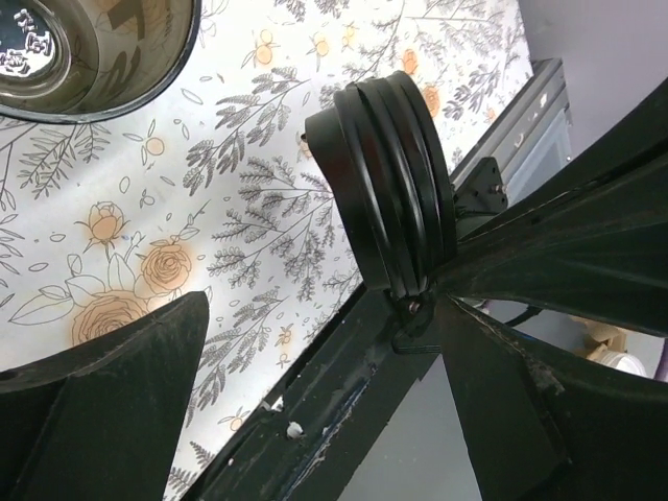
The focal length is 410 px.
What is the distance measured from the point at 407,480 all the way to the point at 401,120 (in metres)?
0.389

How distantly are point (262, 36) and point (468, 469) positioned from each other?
19.89 inches

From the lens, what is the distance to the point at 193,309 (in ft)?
0.444

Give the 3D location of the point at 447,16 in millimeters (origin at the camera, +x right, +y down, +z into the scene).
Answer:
(106, -209, 356)

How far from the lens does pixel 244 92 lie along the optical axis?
24.2cm

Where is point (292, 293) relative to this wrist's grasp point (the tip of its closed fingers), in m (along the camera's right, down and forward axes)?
(-0.022, 0.009, 0.134)

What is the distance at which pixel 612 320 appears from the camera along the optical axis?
134 mm

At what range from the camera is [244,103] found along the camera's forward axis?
24.3cm

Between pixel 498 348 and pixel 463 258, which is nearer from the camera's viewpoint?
pixel 498 348

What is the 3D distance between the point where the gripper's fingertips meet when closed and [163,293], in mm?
117

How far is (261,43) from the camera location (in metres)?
0.245

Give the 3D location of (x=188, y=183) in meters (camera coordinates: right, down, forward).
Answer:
(-0.076, -0.040, 0.227)

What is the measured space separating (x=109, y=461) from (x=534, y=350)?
3.72 inches

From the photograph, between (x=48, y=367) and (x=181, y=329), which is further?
(x=181, y=329)

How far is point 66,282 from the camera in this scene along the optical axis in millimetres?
194

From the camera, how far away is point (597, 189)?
11.2cm

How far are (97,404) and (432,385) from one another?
0.382 m

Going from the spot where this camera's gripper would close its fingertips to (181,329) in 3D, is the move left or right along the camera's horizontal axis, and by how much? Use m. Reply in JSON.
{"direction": "left", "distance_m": 0.043}

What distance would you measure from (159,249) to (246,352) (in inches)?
3.48

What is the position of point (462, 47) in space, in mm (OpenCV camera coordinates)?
(127, -191, 375)

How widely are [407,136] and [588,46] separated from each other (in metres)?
0.488

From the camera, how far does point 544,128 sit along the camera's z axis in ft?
1.656

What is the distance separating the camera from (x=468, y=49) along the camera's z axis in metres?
0.381

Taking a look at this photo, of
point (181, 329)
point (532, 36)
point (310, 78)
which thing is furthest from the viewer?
point (532, 36)

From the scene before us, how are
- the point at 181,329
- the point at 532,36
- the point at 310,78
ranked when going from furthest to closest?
the point at 532,36 → the point at 310,78 → the point at 181,329

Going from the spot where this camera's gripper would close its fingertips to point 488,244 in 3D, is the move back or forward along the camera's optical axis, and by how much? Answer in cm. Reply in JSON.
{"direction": "back", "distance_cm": 1.9}
